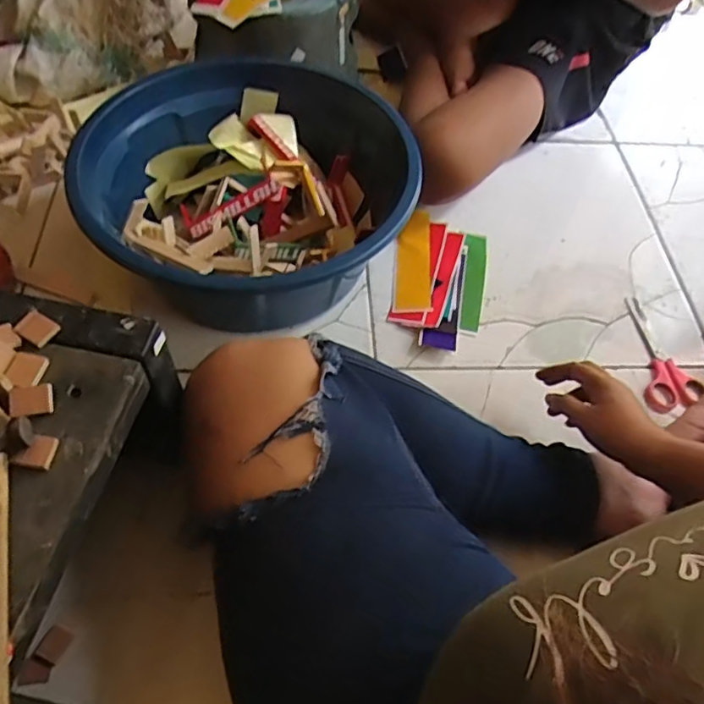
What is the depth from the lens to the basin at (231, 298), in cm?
66.6
